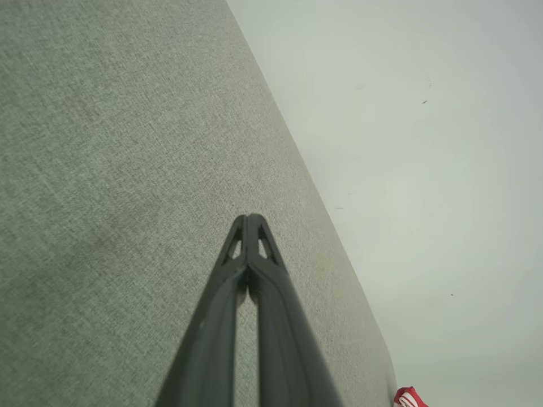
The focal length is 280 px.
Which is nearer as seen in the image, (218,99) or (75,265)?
(75,265)

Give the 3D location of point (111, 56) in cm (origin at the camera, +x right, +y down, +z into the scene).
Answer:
(-9.1, -8.5, 14.8)

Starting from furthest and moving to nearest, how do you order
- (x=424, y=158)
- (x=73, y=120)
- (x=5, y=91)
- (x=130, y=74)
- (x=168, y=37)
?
(x=424, y=158) → (x=168, y=37) → (x=130, y=74) → (x=73, y=120) → (x=5, y=91)

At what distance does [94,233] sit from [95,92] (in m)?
0.074

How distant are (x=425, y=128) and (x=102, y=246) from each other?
0.518 metres

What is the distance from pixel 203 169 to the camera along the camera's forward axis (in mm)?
196

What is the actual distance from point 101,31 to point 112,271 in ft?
0.442

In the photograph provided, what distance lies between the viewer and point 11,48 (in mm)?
102

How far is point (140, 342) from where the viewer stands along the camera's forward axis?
12.7cm

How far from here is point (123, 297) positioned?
0.124 meters

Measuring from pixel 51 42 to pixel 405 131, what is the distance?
0.502m

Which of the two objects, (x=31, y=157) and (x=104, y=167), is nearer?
(x=31, y=157)

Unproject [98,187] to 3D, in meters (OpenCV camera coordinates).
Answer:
(-0.084, -0.008, 0.124)

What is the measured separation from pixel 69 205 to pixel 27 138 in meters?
0.032

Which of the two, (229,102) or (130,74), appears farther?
(229,102)

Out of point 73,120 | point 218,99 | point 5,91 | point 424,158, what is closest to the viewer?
point 5,91

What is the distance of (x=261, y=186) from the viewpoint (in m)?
0.271

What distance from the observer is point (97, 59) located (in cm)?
13.8

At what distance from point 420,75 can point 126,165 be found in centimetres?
49.1

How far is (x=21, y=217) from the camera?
95mm

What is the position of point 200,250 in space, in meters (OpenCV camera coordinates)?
(-0.046, 0.031, 0.172)

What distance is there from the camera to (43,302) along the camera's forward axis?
96 mm

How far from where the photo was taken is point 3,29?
0.101 m
